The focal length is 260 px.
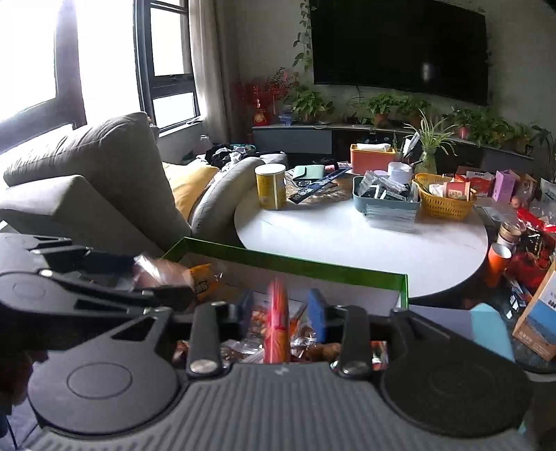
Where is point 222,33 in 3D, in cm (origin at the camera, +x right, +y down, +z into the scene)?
(-49.7, -170.1, 169.3)

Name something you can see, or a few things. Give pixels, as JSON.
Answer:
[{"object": "red sausage stick", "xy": [277, 323]}]

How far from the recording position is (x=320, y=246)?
1.891 feet

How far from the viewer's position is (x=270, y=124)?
2150 mm

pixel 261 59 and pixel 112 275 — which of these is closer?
pixel 112 275

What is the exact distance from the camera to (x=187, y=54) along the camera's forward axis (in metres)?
1.73

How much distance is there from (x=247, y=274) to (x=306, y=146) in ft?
6.37

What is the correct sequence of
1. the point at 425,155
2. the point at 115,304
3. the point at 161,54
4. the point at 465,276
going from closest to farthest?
the point at 115,304 < the point at 465,276 < the point at 425,155 < the point at 161,54

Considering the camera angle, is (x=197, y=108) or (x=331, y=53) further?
(x=197, y=108)

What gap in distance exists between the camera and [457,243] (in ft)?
1.78

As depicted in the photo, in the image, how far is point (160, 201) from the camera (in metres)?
0.47

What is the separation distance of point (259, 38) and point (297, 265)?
2.35m

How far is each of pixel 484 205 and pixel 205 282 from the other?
2.07 metres

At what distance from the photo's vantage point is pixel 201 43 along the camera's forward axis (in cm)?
159.2

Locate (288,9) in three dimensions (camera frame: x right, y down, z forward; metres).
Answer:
(0.073, -1.914, 1.607)

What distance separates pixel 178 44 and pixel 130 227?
2038mm

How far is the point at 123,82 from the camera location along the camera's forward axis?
1.24 meters

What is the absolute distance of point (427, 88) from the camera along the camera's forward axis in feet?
5.52
